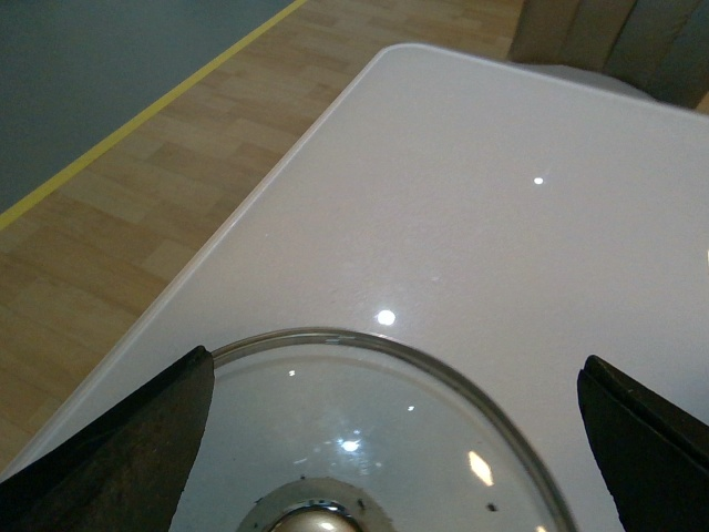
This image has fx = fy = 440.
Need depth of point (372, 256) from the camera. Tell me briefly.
Roughly 312 mm from the viewpoint.
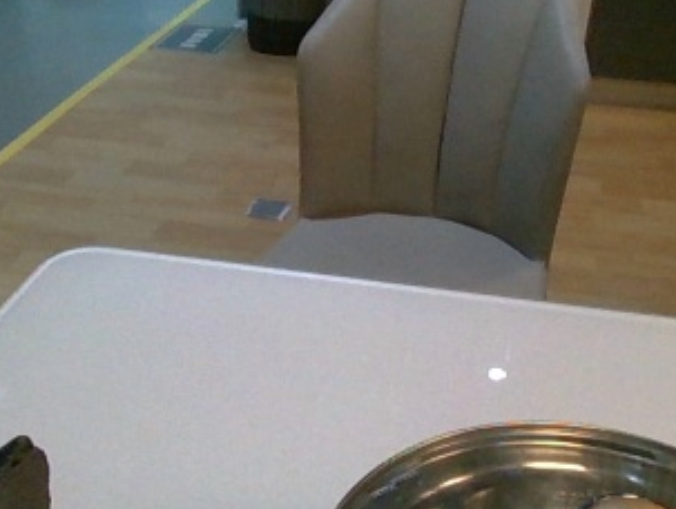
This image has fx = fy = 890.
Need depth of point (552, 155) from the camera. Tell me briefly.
Roughly 1392 mm from the viewpoint.
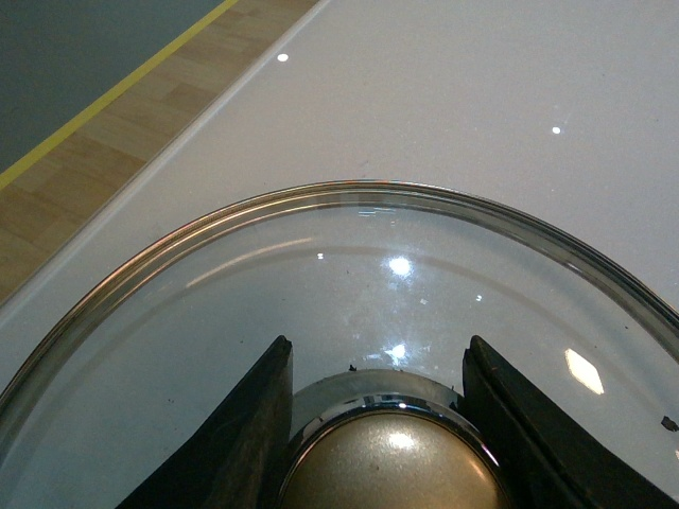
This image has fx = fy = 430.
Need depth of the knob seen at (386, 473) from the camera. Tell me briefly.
Roughly 71 mm from the viewpoint.
